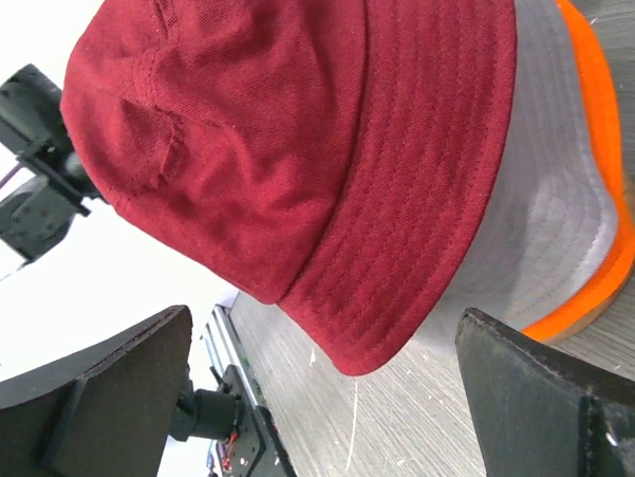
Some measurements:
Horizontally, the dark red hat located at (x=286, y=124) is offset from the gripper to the left.
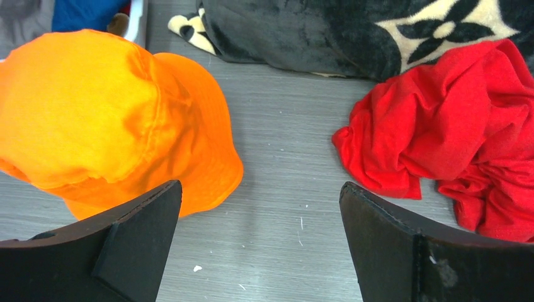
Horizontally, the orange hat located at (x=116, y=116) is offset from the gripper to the left.
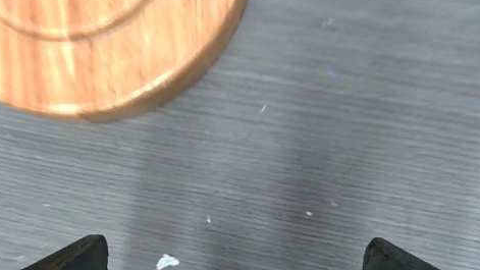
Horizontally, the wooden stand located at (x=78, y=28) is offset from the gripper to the left.
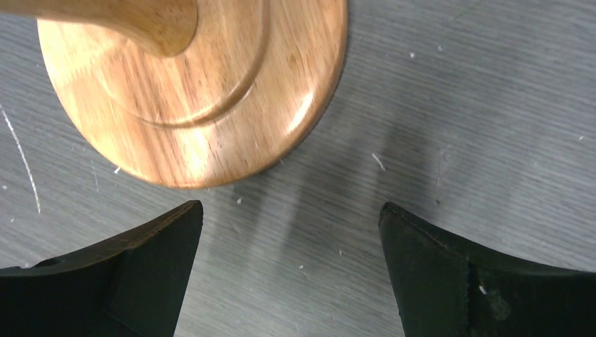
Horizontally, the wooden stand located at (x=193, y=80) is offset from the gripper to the left.
